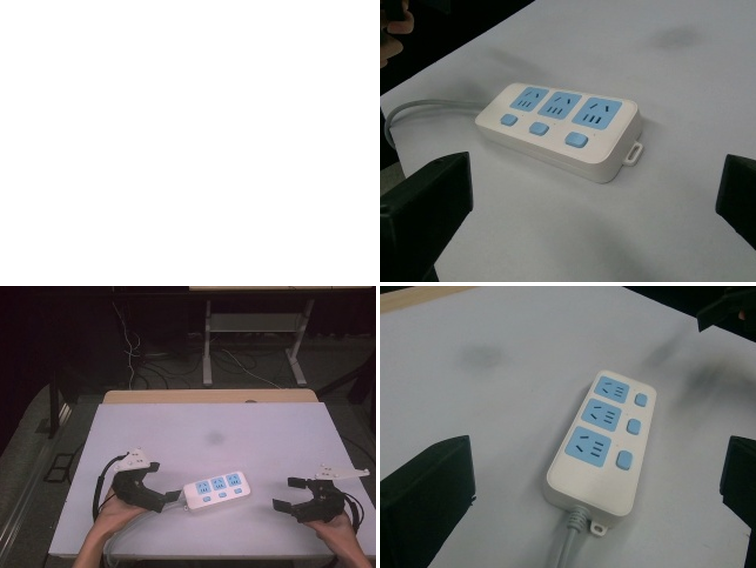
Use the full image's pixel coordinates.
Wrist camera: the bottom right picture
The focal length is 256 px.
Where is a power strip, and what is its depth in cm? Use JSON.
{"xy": [598, 445], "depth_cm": 22.5}
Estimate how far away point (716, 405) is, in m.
0.338
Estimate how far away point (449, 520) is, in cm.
7.5
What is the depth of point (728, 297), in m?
0.289
